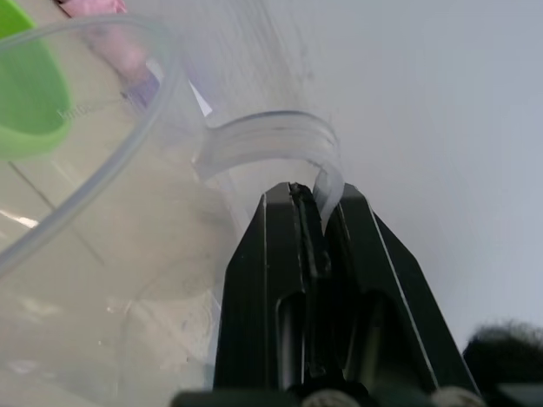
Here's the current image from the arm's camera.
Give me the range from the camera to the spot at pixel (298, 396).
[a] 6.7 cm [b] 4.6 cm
[a]
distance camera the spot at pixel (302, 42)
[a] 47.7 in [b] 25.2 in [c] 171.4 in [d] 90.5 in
[b]
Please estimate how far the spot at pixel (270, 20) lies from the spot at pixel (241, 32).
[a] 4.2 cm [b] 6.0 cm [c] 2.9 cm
[b]
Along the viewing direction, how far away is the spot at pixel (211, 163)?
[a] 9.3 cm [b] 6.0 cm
[b]
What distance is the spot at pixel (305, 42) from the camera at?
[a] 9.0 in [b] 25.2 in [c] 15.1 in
[b]
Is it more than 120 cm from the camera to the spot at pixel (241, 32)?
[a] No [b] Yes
[a]
